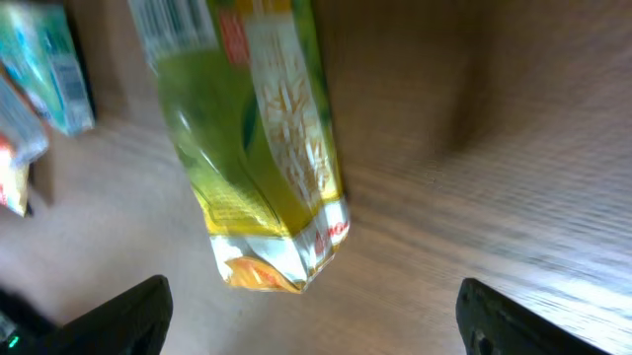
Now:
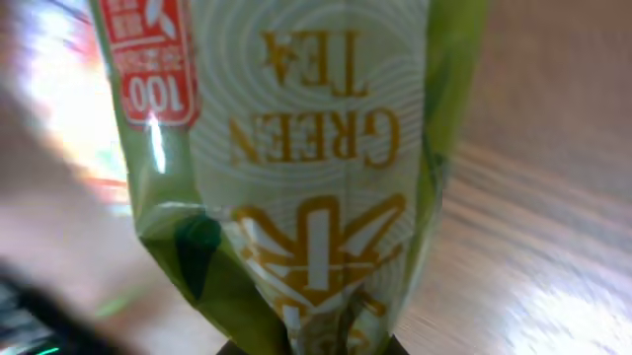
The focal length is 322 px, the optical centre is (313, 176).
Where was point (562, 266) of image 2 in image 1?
hidden
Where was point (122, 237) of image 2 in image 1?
[43, 242]
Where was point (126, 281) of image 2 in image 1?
[55, 279]
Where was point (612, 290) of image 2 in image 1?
hidden
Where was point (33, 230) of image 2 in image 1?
out of view
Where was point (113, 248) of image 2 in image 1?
[41, 253]
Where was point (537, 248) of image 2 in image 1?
hidden
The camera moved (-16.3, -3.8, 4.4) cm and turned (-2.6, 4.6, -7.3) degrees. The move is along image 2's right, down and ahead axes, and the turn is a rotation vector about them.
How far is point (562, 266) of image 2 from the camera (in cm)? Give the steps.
In image 1: hidden, so can't triangulate
Depth by eye ≈ 14.7 cm
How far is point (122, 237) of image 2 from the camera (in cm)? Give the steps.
In image 1: (43, 242)
Lens distortion: small
With the camera's turn undone = (43, 242) rotated by (2.6, -4.6, 7.3) degrees = (-8, 193)
Disparity in x = -8 - 122 = -130 px
Pixels from centre = -8 - 313 = -321 px
Depth = (focal length * move right - pixels from centre * move ahead) / disparity = (322 * (-16.3) - (-321) * 4.4) / (-130) = (-5248.6 - (-1412.4)) / (-130) = -3836.2 / (-130) = 29.5 cm
